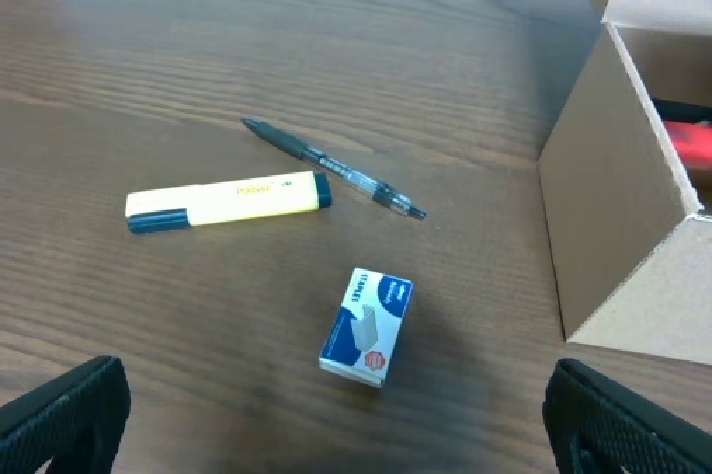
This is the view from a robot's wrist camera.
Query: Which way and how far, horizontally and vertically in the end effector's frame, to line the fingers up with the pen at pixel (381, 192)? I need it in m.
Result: The alignment correction needed for the pen at pixel (381, 192) in the tool frame is 0.030 meters to the right and 0.035 meters down.
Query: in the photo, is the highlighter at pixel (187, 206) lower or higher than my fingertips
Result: In the photo, the highlighter at pixel (187, 206) appears higher than the fingertips.
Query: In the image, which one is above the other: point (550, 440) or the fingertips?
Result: In the image, the fingertips are above point (550, 440).
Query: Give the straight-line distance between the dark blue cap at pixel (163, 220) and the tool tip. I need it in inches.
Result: Around 7.5 inches to the dark blue cap at pixel (163, 220).
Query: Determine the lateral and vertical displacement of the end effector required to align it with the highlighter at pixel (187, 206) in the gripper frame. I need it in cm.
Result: The alignment correction needed for the highlighter at pixel (187, 206) in the end effector's frame is 8.2 centimeters to the left and 3.3 centimeters down.
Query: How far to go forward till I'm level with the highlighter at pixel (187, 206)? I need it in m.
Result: 0.164 meters.
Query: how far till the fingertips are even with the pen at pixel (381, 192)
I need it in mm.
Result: Something like 188 millimeters.
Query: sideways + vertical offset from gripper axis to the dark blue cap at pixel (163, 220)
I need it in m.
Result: Aligning the claw with the dark blue cap at pixel (163, 220) in the end effector's frame takes 0.095 meters to the left and 0.040 meters down.
